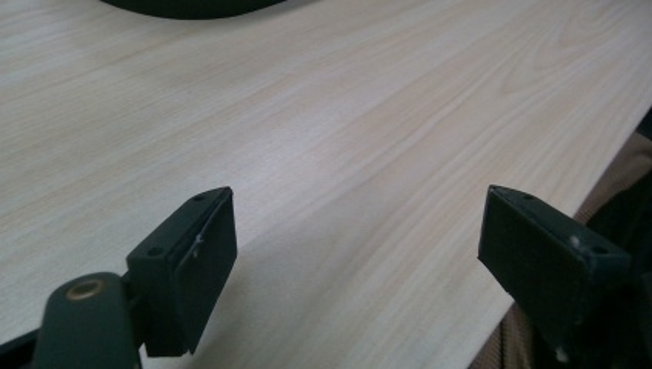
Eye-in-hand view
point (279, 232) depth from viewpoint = 5.1 inches.
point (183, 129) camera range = 5.5 inches.
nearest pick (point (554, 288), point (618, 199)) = Point (554, 288).
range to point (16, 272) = 4.2 inches.
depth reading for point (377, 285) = 5.1 inches.
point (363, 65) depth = 7.1 inches.
